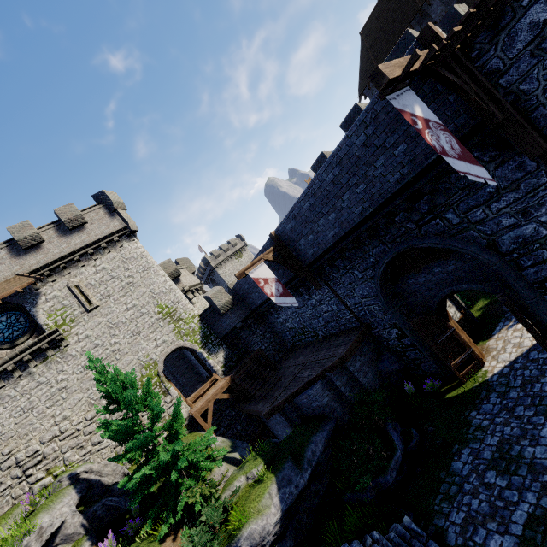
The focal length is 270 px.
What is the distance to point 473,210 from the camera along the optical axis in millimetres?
8453

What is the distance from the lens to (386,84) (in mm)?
4879

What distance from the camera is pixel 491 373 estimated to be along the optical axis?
1146 centimetres

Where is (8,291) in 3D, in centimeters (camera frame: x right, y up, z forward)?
(-1662, -115, 1719)

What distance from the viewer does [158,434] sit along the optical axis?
12070mm

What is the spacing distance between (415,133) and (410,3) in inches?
1231

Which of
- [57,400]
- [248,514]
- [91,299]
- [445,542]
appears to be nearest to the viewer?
[445,542]

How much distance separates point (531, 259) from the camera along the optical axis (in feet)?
26.7

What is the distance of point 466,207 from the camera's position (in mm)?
8523

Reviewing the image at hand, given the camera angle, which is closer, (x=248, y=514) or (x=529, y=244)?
(x=529, y=244)

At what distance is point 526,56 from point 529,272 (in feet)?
18.7

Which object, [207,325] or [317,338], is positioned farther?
[207,325]

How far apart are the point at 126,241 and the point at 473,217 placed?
22.8 metres

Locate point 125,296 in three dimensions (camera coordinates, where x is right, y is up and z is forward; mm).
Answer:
(-11208, -1712, 20672)

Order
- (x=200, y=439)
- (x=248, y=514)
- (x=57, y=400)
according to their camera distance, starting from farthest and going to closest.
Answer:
(x=57, y=400)
(x=200, y=439)
(x=248, y=514)

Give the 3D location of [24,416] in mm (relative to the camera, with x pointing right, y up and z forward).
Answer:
(-14746, -8473, 16188)

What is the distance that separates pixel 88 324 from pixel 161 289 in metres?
5.32

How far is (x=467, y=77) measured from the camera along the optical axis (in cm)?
635

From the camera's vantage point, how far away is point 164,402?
18.9 meters

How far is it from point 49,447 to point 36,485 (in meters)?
1.71

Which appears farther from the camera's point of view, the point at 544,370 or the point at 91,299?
the point at 91,299

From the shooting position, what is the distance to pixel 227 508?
33.9ft

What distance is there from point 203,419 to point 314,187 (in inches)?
659
